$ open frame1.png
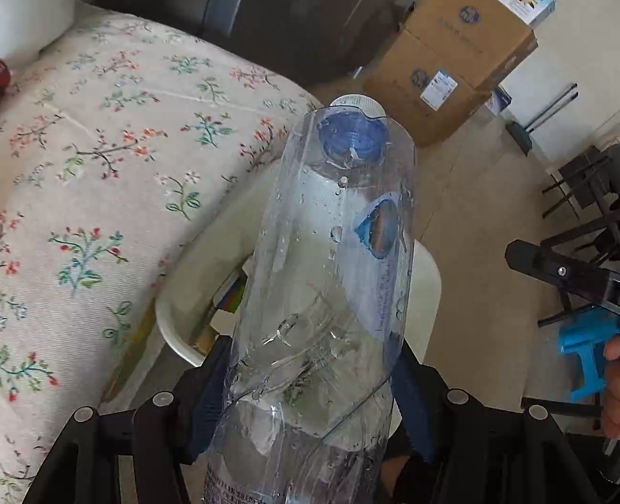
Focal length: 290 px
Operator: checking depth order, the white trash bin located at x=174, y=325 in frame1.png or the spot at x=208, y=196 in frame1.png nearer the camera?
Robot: the white trash bin located at x=174, y=325 in frame1.png
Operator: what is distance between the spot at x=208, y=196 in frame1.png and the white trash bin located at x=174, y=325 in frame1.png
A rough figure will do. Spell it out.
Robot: three inches
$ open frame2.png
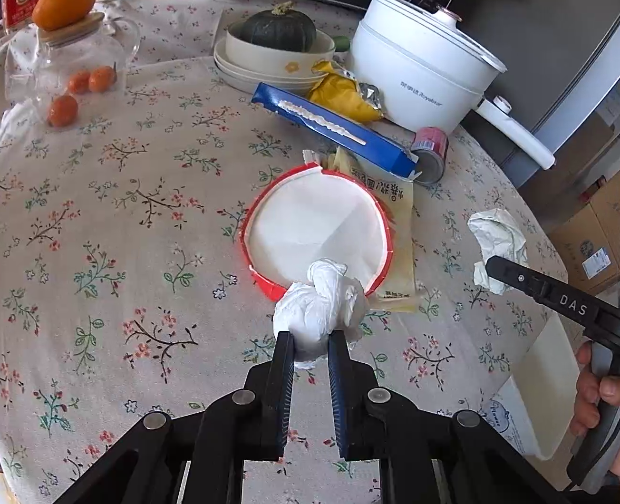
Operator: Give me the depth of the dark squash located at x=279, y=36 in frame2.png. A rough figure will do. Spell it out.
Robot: twelve inches
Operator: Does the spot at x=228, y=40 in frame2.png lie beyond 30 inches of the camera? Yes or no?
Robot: no
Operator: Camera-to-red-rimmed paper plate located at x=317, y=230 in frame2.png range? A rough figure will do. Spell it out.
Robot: nine inches
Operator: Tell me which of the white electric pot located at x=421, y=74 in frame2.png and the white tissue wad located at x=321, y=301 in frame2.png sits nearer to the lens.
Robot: the white tissue wad
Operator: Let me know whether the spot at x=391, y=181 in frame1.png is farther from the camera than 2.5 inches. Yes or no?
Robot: yes
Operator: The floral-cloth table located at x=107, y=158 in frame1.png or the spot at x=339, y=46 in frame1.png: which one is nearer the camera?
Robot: the floral-cloth table located at x=107, y=158 in frame1.png
